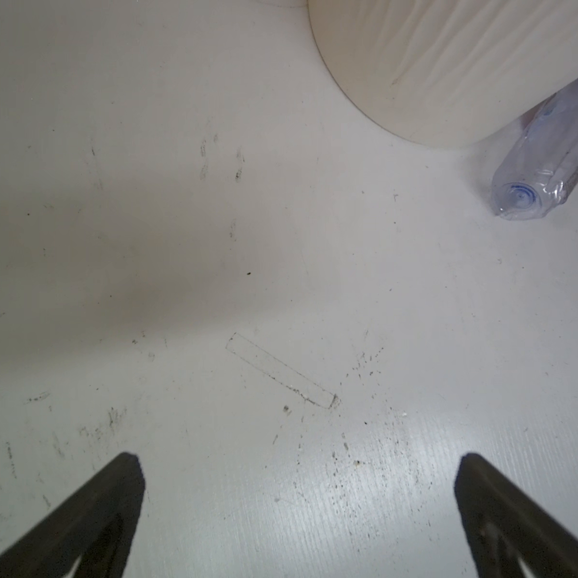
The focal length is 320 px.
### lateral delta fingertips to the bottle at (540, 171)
Right by 17.8 cm

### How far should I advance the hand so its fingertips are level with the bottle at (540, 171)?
Around 18.7 cm

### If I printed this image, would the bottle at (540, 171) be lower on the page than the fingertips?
No

